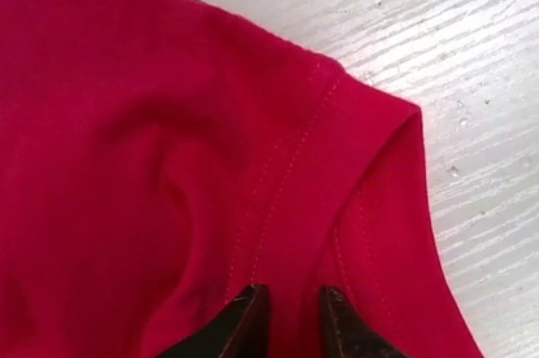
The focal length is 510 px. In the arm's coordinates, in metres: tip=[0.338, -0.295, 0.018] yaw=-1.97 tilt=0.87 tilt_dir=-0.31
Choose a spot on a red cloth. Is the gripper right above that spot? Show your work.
Red cloth: at (117, 155)
Spot straight below the gripper: (290, 294)
Offset right in the image ≈ -0.040 m
Offset up in the image ≈ 0.038 m
Image right, in the arm's axes = (cos(yaw), sin(yaw)) = (cos(-1.97), sin(-1.97)) = (-0.389, -0.921)
Image up, in the arm's axes = (-sin(yaw), cos(yaw)) = (0.921, -0.389)
Move = offset right × image right + offset up × image up = -0.040 × (-0.389, -0.921) + 0.038 × (0.921, -0.389) = (0.051, 0.022) m
Target = tip + move = (0.338, -0.295) + (0.051, 0.022) = (0.389, -0.273) m
Length of the move = √(0.051² + 0.022²) = 0.056 m
Lined up (within 0.02 m)? 0.056 ≥ 0.02, so no
